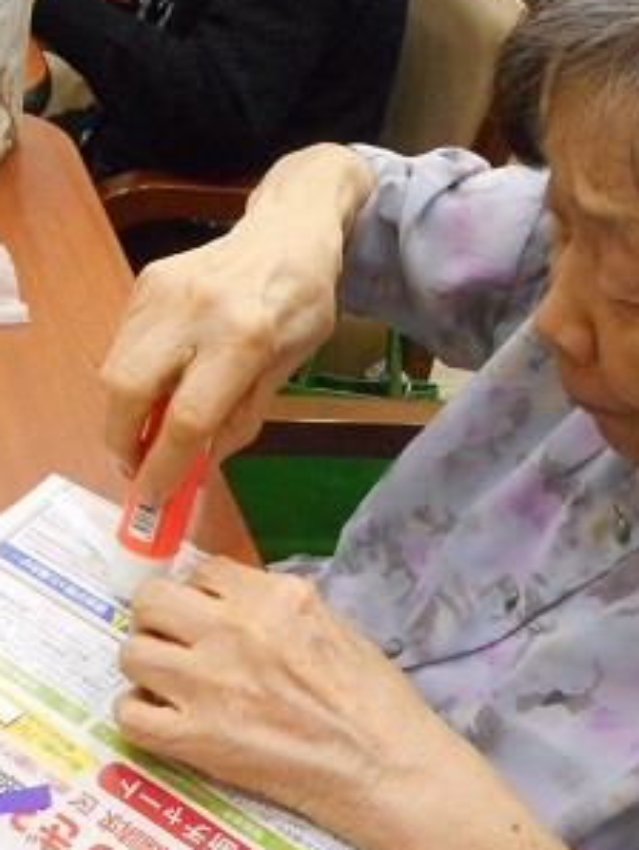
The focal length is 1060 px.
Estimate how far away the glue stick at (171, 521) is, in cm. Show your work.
Endpoints: (166, 407), (116, 592)
True size ≈ 8.7 cm
Apparent size = √((166 − 116)² + (592 − 407)²) = 192 px
Depth = focal length × true size / apparent size = 1060 × 8.7 / 192 = 48.0 cm
